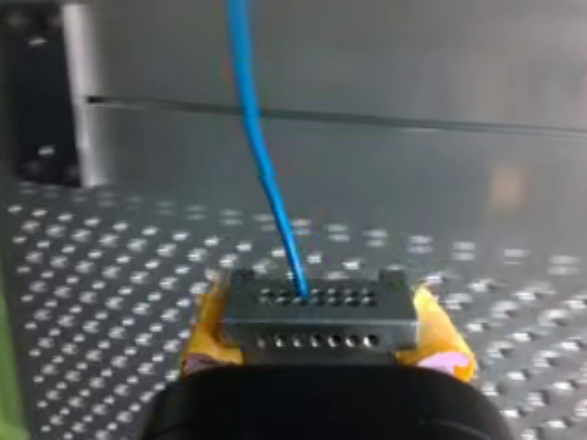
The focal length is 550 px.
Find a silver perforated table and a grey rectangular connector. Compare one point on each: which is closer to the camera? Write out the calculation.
Silver perforated table: at (560, 275), depth ≈ 23.6 cm
Grey rectangular connector: at (320, 307), depth ≈ 11.7 cm
Comparison: 11.7 < 23.6
Closer: grey rectangular connector
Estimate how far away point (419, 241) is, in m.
0.26
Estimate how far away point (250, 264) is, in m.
0.29
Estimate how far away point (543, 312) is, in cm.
24.3
